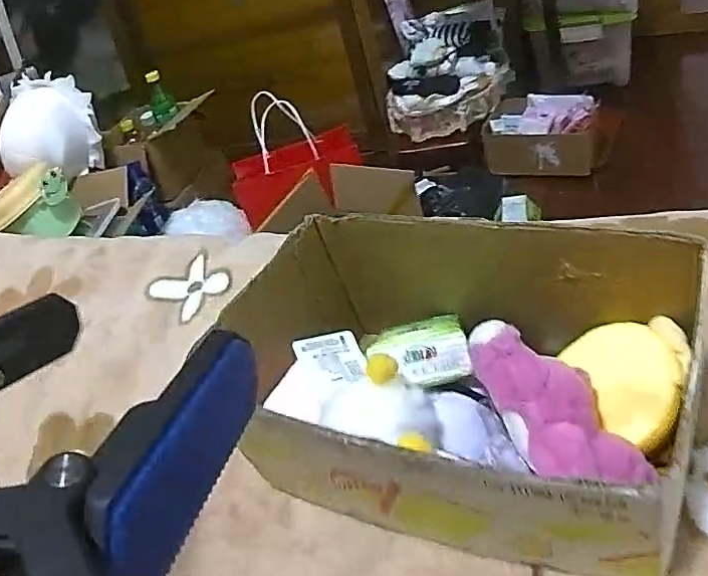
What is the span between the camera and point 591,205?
1189 millimetres

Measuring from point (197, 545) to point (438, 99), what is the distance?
1101 mm

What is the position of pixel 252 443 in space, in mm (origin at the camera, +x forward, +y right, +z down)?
(332, -58, 86)

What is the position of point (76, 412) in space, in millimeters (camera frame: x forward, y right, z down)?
(484, -238, 113)

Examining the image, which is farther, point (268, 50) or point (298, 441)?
point (268, 50)

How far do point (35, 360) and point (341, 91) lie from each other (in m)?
1.44

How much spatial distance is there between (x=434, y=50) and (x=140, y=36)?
0.86m

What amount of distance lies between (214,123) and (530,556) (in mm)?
1579

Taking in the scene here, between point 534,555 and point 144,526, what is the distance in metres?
0.24

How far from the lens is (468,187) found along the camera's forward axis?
3.791 ft

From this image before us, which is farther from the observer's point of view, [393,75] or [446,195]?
[393,75]

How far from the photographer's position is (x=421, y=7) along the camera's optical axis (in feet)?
4.74

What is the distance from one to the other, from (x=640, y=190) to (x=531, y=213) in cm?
29.2

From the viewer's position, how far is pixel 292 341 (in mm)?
392

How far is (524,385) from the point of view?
0.26m

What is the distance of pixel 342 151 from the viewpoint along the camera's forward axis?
1.03 metres

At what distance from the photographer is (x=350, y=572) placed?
0.32m

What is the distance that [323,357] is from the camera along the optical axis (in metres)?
0.37

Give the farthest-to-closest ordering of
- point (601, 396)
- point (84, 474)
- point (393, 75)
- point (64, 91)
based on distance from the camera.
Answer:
point (393, 75) → point (64, 91) → point (601, 396) → point (84, 474)

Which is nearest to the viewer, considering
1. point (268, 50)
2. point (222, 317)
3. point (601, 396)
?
point (601, 396)

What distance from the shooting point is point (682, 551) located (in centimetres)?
26.0

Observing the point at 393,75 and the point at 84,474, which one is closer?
the point at 84,474

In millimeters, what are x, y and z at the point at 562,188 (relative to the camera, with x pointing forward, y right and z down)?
(1259, 444, -209)
